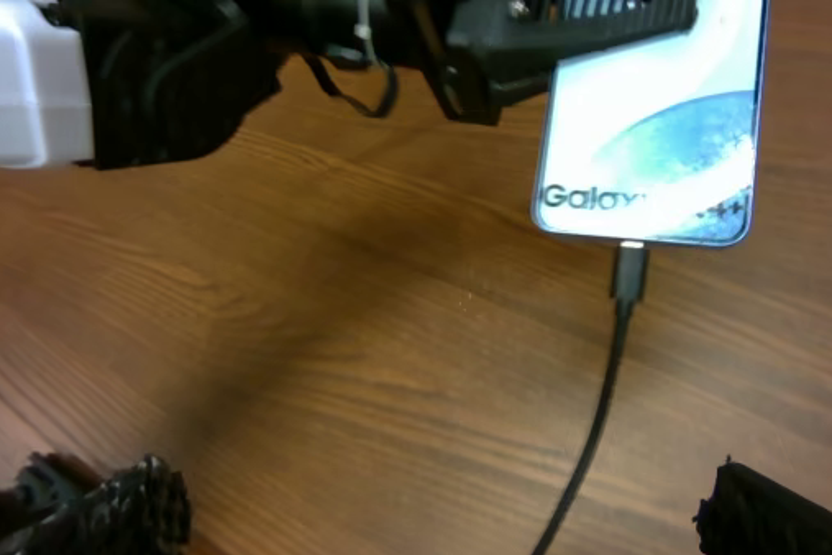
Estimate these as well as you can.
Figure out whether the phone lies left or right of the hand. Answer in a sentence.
I'd say right.
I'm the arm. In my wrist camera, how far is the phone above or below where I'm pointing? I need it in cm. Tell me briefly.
4.4 cm up.
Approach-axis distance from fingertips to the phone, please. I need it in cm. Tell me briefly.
Something like 12.3 cm.
